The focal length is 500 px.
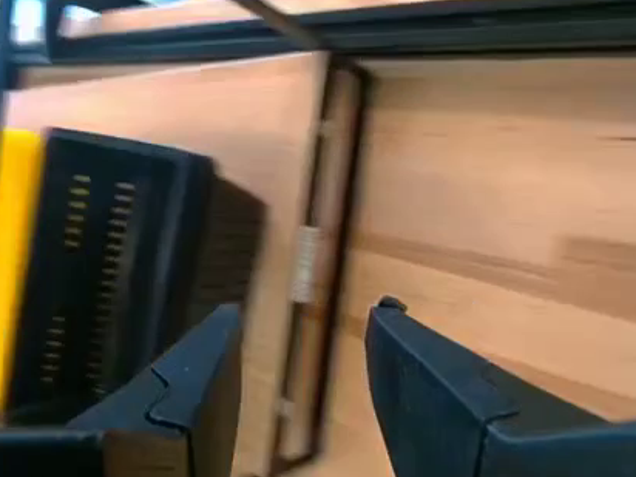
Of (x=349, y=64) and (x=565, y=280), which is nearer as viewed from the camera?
(x=565, y=280)

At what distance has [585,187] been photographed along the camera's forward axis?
20.9 cm

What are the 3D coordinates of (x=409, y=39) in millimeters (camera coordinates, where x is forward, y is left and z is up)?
(238, -42, 92)

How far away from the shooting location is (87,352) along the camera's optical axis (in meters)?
0.280

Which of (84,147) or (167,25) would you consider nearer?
(84,147)

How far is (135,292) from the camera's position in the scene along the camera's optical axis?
0.281m

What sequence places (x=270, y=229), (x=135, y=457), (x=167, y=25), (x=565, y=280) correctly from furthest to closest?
(x=167, y=25)
(x=270, y=229)
(x=565, y=280)
(x=135, y=457)

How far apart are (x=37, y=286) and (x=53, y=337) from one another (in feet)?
0.100

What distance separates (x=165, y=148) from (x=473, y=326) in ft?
0.502

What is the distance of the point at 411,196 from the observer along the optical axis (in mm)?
249

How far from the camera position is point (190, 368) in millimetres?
71

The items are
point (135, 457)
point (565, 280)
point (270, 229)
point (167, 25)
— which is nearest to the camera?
point (135, 457)

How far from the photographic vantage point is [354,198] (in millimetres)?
266

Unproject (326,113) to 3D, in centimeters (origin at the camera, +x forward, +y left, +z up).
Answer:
(23.7, -0.3, 5.9)

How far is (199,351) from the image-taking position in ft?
0.253

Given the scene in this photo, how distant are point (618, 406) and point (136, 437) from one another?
0.684 feet

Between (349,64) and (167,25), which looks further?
(167,25)

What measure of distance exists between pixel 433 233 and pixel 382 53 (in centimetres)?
9.4

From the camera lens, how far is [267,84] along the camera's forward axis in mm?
242

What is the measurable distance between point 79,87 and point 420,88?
24.4 centimetres

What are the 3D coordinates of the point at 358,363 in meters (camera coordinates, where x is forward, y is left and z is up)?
(0.258, -0.020, -0.063)

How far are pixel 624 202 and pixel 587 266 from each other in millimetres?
27

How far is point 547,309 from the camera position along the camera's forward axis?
213 millimetres
